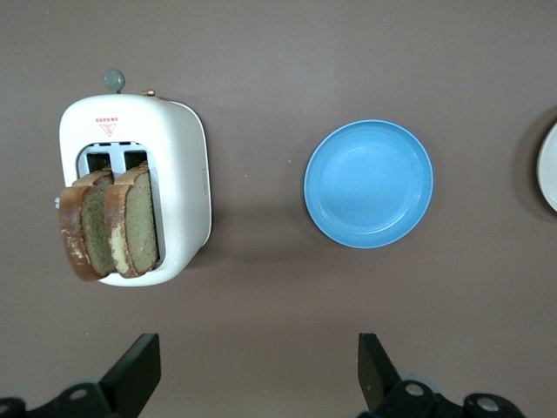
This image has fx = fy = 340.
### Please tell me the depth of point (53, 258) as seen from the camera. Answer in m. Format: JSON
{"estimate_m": 0.561}

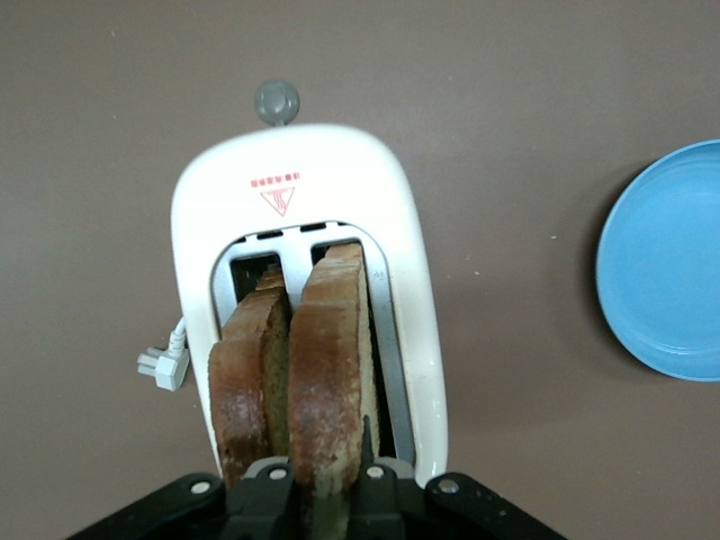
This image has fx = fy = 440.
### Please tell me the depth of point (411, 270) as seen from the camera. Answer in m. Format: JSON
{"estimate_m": 0.219}

